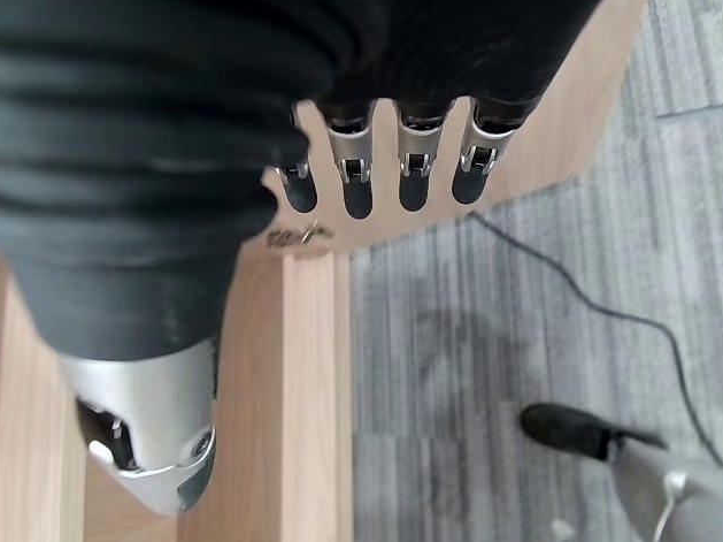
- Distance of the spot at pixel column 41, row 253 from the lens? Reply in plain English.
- Around 37 mm.
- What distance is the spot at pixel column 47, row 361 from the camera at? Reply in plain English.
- I'd estimate 290 mm.
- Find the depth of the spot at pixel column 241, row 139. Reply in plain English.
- The depth is 51 mm.
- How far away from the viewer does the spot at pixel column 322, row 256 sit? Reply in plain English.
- Roughly 661 mm from the viewpoint.
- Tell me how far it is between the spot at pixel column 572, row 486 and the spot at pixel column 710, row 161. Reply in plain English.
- It's about 510 mm.
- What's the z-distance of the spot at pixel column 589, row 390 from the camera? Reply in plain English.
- 547 mm from the camera.
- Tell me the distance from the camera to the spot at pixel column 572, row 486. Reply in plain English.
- It's about 530 mm away.
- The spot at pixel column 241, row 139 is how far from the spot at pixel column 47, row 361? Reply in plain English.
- 356 mm or so.
